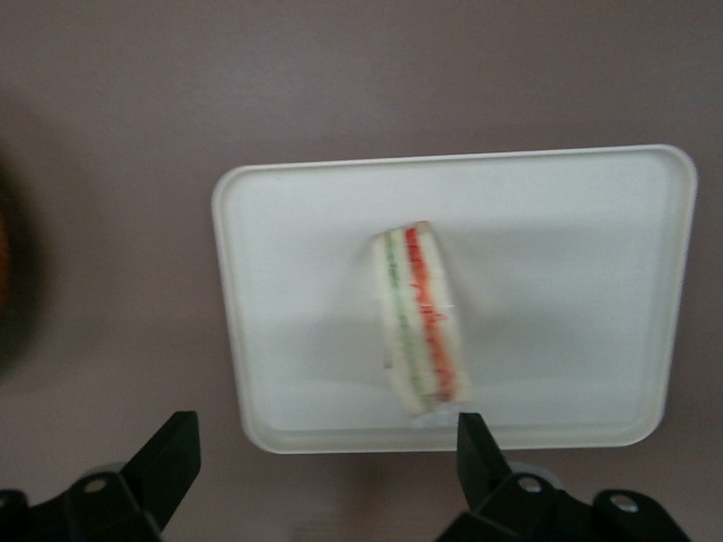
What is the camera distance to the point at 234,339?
395 millimetres

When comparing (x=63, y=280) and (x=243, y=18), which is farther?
(x=63, y=280)

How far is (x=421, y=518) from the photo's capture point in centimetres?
44.1

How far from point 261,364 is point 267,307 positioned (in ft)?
0.182

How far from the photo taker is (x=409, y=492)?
0.433m

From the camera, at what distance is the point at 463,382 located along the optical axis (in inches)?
13.11

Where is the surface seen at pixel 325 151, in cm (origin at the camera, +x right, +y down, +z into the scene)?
(-3.1, -9.9, 34.8)

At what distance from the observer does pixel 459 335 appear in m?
0.384

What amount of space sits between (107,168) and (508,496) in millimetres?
384

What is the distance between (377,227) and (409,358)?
0.358 feet

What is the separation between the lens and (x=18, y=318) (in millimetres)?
399

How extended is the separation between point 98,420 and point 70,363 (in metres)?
0.064

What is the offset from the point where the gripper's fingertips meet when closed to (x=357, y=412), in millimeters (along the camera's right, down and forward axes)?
(5, 75, 246)

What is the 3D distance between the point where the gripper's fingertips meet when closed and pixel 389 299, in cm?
18.0

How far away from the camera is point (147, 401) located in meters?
0.419

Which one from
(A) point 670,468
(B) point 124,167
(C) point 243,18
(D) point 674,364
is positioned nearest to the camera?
(C) point 243,18

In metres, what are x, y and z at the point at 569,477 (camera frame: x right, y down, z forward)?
(0.197, 0.193, 0.418)

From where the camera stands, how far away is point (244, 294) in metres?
0.383

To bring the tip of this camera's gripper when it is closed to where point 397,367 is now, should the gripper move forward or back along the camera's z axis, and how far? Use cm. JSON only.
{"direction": "forward", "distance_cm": 17.5}

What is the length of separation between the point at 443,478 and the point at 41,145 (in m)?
0.463

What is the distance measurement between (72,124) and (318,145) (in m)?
0.199

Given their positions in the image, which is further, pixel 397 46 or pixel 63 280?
pixel 63 280

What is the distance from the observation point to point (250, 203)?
361 mm

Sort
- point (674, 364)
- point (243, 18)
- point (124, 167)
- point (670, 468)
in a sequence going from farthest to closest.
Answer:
1. point (670, 468)
2. point (674, 364)
3. point (124, 167)
4. point (243, 18)

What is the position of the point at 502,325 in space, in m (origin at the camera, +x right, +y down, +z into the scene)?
(0.119, 0.042, 0.379)

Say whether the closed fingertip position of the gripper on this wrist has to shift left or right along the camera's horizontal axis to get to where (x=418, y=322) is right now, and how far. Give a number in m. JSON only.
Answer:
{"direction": "right", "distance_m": 0.053}
